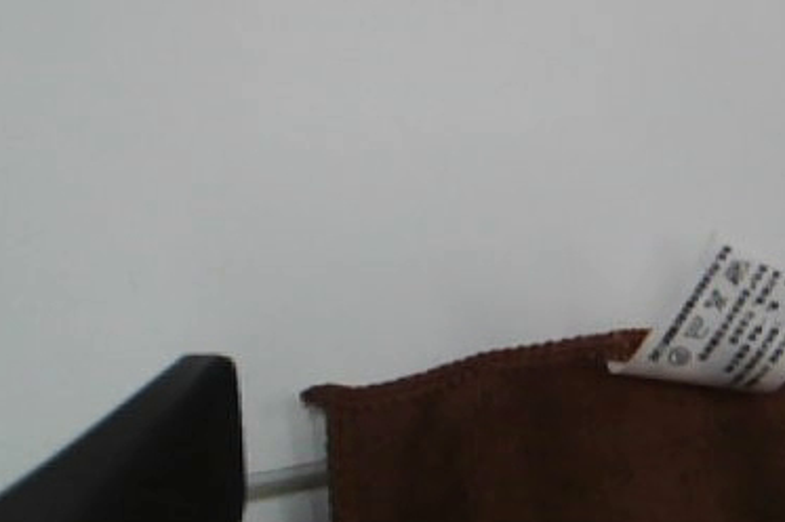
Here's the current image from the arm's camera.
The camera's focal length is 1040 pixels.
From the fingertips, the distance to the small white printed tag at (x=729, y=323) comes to 0.079 m.
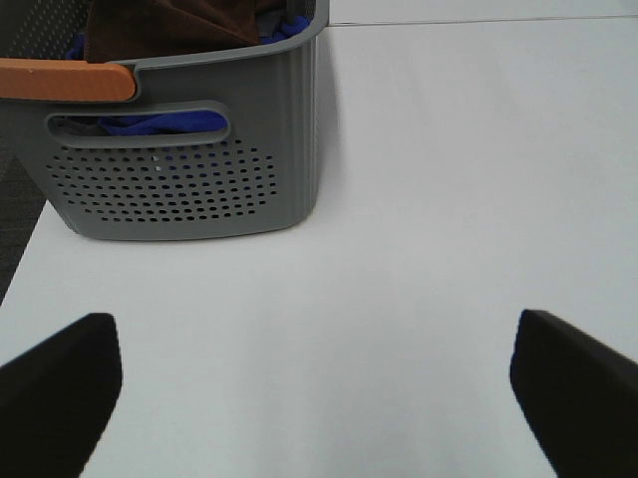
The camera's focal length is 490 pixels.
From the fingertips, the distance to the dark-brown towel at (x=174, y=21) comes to 0.378 m.
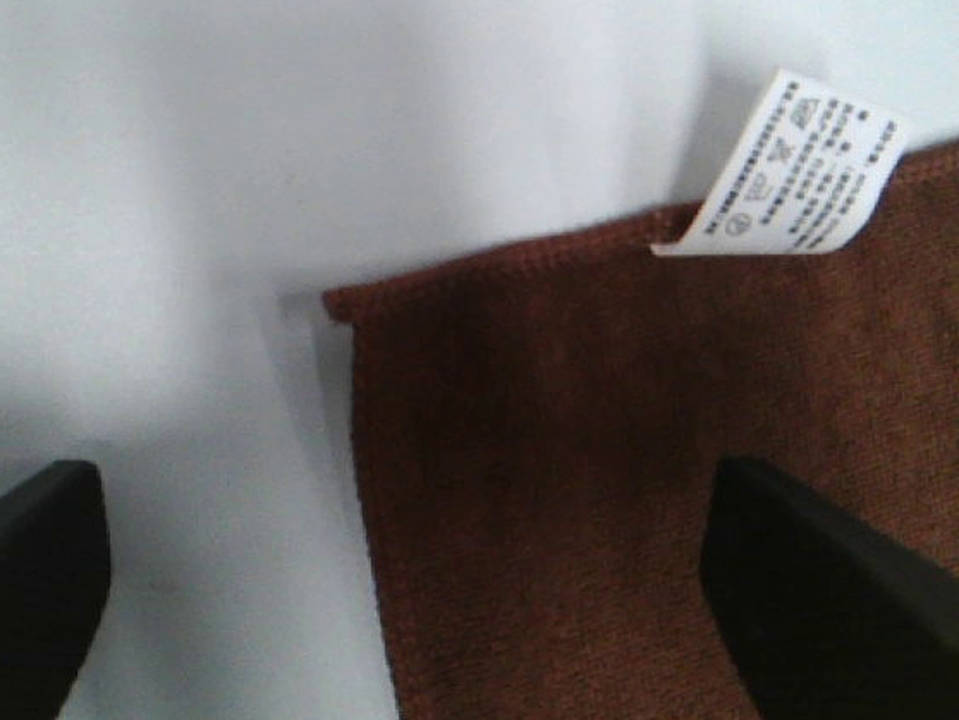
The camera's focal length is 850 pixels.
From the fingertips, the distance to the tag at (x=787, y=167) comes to 0.076 m.
